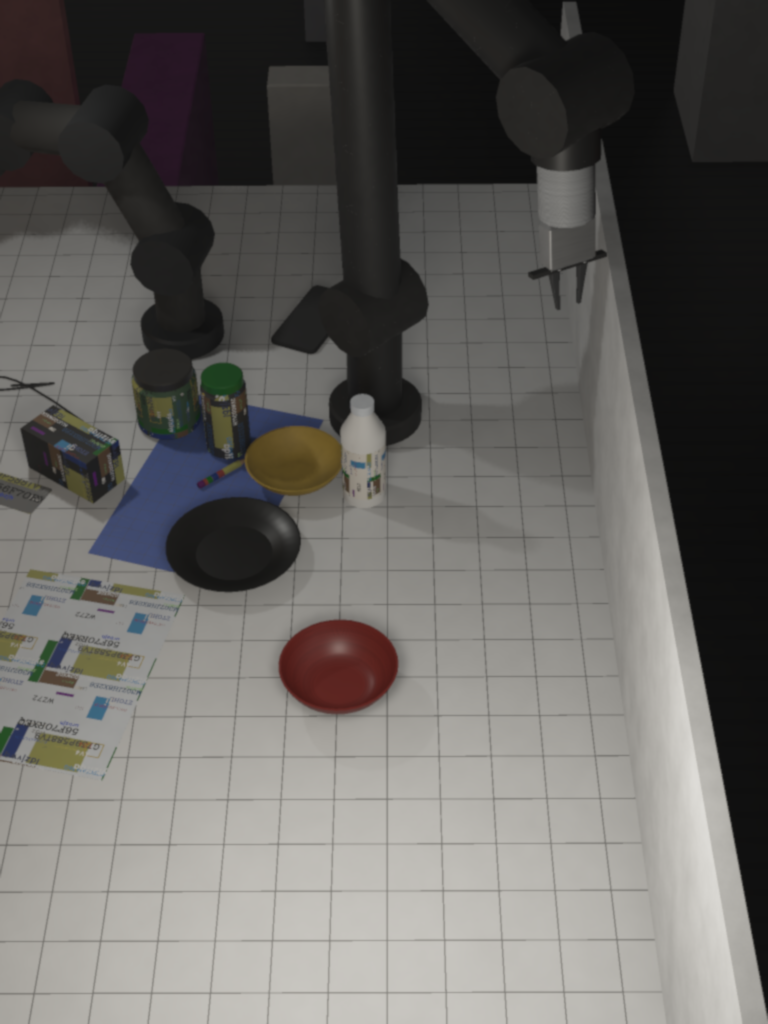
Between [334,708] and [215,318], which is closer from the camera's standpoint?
[334,708]

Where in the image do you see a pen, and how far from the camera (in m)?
(220,473), 2.159 m

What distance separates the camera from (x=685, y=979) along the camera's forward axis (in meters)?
1.469

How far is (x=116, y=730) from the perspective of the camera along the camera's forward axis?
6.068 feet

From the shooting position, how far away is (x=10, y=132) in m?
2.279

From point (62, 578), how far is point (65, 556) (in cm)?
4.0

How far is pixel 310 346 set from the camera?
2364 mm

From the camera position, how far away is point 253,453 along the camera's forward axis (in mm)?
2161

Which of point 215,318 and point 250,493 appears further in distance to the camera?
point 215,318

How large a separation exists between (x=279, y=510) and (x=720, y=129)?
8.763 feet

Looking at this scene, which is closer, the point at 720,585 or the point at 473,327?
the point at 473,327

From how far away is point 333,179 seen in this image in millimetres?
3568

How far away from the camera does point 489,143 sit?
175.91 inches

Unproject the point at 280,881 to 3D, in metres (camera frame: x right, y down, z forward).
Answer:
(-0.111, 0.397, 1.699)

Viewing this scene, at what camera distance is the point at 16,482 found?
7.094ft

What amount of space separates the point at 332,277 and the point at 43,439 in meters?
0.605

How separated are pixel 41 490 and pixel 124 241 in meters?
0.601

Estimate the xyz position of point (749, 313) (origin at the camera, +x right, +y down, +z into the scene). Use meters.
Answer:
(0.896, -0.487, 3.878)
